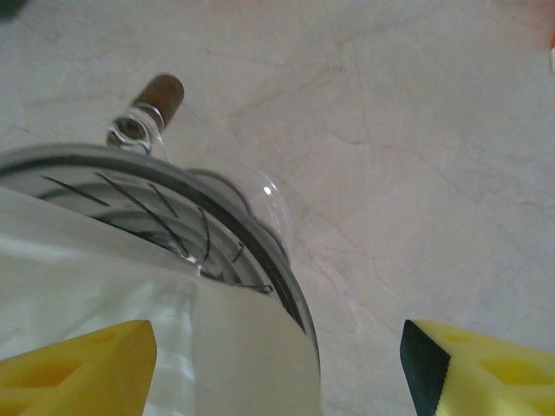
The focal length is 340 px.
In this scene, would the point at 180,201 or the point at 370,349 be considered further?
the point at 370,349

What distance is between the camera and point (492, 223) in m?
0.26

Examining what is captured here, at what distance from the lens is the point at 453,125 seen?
0.25m

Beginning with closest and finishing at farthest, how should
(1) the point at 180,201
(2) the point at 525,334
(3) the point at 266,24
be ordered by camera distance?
(1) the point at 180,201, (3) the point at 266,24, (2) the point at 525,334

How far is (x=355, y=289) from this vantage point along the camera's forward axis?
0.27 meters

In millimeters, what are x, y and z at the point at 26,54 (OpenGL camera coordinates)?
(-179, 113, -245)

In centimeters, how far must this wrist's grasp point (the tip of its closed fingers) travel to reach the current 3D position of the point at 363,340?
20.5

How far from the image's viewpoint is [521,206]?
25.8 cm

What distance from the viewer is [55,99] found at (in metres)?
0.25

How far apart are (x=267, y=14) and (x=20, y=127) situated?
20.1cm

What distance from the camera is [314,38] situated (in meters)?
0.24

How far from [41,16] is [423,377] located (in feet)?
1.03

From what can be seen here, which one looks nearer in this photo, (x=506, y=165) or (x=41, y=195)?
(x=41, y=195)

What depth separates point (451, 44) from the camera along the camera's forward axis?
24.3 cm

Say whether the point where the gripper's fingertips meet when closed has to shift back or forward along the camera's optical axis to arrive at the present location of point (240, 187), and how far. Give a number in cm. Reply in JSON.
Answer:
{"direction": "forward", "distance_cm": 16.4}

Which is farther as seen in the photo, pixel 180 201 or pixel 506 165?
pixel 506 165

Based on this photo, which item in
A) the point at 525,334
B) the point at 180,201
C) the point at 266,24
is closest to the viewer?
the point at 180,201

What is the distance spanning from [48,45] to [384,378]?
1.190 feet

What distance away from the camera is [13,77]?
0.811ft

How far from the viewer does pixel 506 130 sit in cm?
25.1

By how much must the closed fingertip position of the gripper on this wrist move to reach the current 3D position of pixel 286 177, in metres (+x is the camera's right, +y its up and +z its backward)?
(0.008, 0.059, -0.163)

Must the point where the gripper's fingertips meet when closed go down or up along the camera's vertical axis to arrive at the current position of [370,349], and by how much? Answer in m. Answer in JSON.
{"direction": "down", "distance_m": 0.078}

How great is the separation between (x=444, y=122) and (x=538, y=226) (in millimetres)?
110

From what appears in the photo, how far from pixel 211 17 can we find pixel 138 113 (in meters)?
0.13

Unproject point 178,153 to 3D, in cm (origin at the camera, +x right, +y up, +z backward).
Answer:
(-7.1, 4.1, -25.4)

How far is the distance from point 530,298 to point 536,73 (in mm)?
172

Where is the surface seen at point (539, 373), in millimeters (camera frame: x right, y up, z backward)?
(51, -32, -65)
